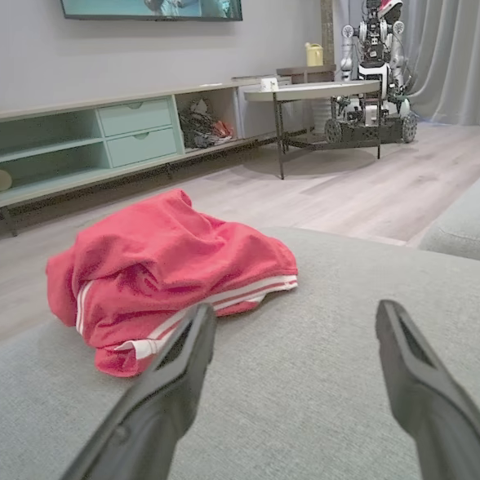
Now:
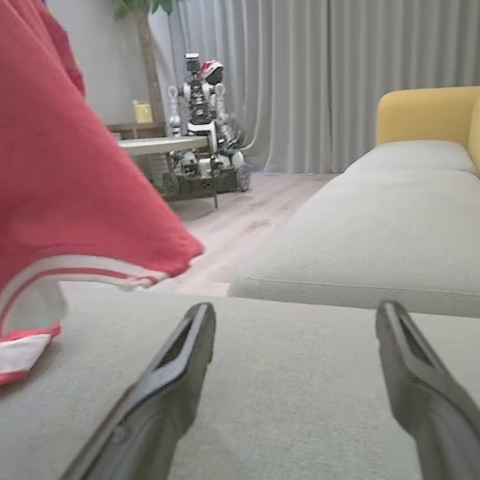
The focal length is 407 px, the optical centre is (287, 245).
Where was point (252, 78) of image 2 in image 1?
[433, 16]
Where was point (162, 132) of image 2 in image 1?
[331, 76]
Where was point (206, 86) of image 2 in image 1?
[384, 25]
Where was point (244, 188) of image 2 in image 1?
[409, 139]
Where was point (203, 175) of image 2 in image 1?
[367, 123]
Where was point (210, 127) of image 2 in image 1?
[382, 71]
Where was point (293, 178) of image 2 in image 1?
[465, 130]
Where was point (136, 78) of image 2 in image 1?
[311, 19]
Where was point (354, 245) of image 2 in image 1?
out of view
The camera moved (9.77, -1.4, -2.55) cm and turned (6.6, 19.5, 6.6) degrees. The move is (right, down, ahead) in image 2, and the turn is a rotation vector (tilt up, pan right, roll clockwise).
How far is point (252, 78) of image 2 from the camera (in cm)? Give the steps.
In image 1: (433, 16)
Lens distortion: small
With the camera's turn undone = (433, 16) rotated by (-6.6, -19.5, -6.6) degrees = (263, 78)
Parallax in x = 263 - 252 = 11 px
Pixels from centre = 263 - 287 = -24 px
Depth = (focal length * move right - pixels from centre * move ahead) / parallax = (407 * 9.77 - (-24) * (-2.55)) / 11 = (3976.39 - 61.2) / 11 = 3915.19 / 11 = 355.9 cm
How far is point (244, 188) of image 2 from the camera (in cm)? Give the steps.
In image 1: (409, 139)
Lens distortion: small
With the camera's turn undone = (409, 139) rotated by (-6.6, -19.5, -6.6) degrees = (257, 186)
Parallax in x = 257 - 244 = 13 px
Pixels from centre = 257 - 287 = -30 px
Depth = (focal length * move right - pixels from centre * move ahead) / parallax = (407 * 9.77 - (-30) * (-2.55)) / 13 = (3976.39 - 76.5) / 13 = 3899.89 / 13 = 300.0 cm
